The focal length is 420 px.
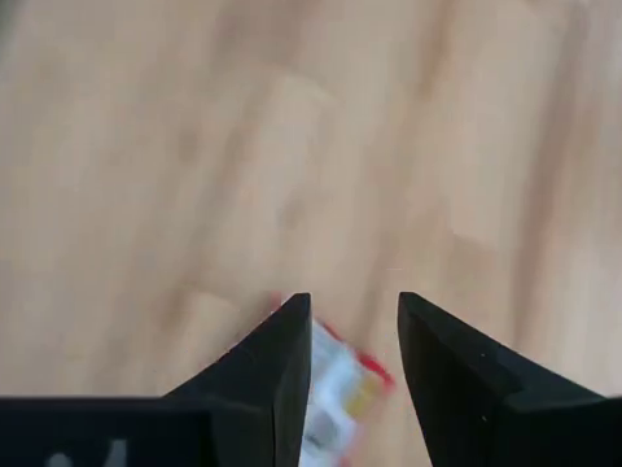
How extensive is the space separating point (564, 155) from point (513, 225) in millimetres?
90

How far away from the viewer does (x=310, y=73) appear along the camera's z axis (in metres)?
0.357

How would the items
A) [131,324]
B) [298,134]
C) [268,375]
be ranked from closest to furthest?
1. [268,375]
2. [131,324]
3. [298,134]

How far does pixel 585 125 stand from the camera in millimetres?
397

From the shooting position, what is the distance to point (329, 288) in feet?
1.102

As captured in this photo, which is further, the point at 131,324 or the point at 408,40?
the point at 408,40

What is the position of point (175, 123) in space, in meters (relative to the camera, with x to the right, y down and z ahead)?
(-0.107, -0.086, 0.332)

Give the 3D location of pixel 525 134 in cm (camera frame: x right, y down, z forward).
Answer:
(20.0, -9.2, 38.5)

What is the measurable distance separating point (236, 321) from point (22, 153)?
0.659ft

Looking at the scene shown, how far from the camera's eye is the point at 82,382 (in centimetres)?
29.8

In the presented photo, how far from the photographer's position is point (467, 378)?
0.067 metres

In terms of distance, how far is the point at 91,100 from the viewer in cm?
32.4

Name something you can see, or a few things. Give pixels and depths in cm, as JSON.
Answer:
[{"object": "packet", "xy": [338, 388], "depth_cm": 31.7}]

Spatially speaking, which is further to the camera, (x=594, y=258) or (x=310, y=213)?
(x=594, y=258)

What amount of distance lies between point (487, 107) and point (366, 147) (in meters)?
0.126

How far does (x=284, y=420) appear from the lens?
6.5 cm

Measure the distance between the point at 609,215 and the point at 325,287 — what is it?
0.285 m

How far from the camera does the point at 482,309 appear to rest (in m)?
0.356
